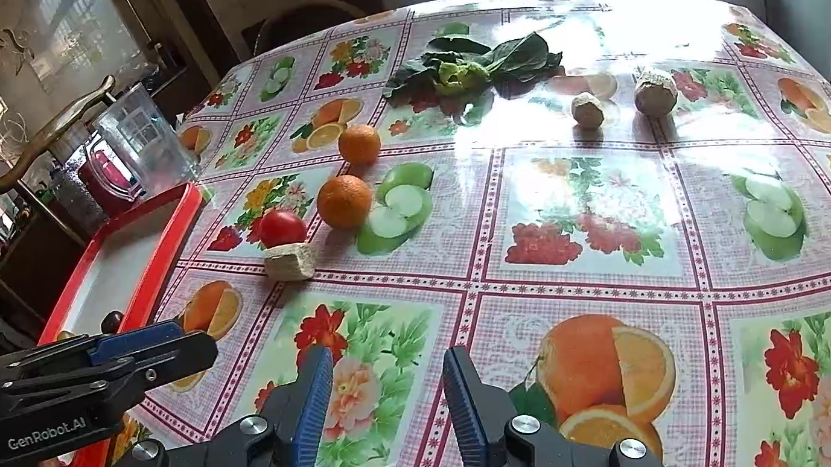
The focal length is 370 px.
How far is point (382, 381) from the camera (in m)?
0.171
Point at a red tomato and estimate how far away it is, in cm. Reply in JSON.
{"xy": [281, 226], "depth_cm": 23.9}
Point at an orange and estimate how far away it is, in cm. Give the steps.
Pixel: (344, 199)
Edges: (316, 198), (370, 205)
Size in pixels = sqrt((370 - 316)**2 + (205 - 198)**2) = 54 px
Real size ~ 3.6 cm
Distance = focal length * real size / size in pixels = 370 * 3.6 / 54 = 24.7 cm
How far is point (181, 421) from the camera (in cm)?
19.1
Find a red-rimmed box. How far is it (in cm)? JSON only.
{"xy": [147, 237], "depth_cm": 37.1}
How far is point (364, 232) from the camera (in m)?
0.243
